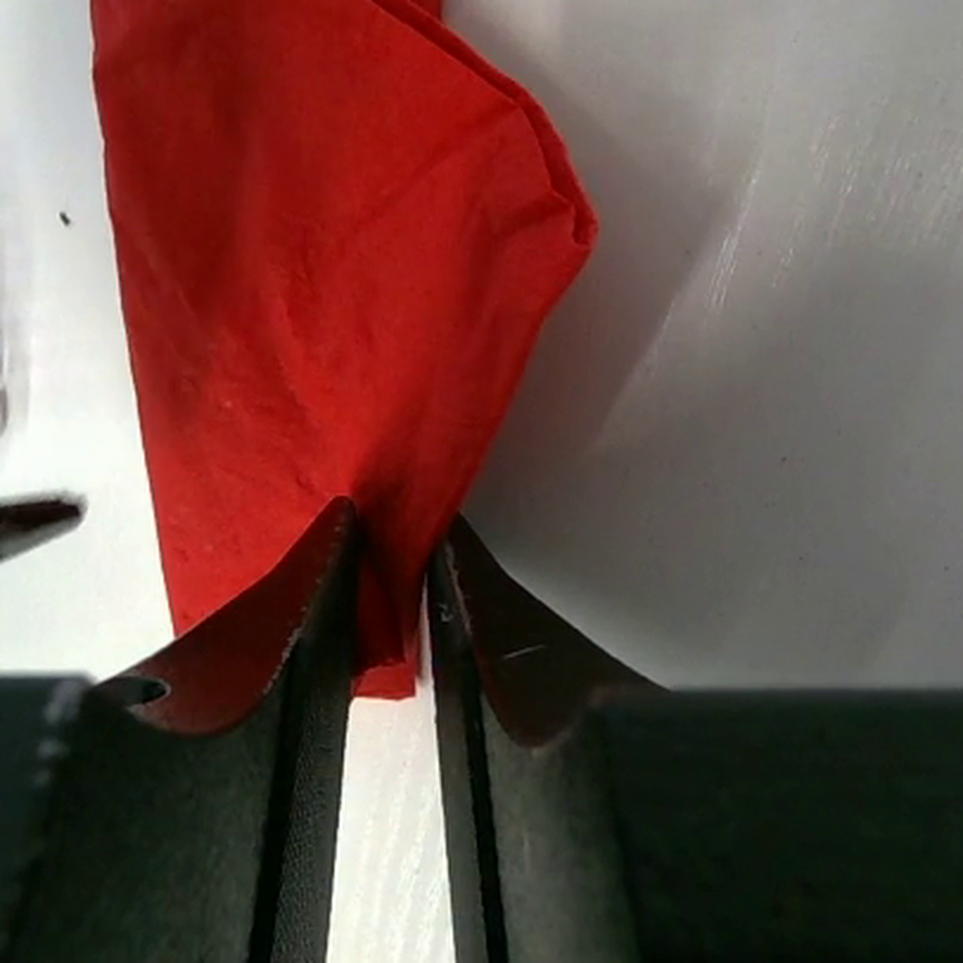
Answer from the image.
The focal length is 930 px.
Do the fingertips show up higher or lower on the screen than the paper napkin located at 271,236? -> Lower
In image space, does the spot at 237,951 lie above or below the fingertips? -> Below
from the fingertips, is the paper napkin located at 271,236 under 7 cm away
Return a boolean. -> True
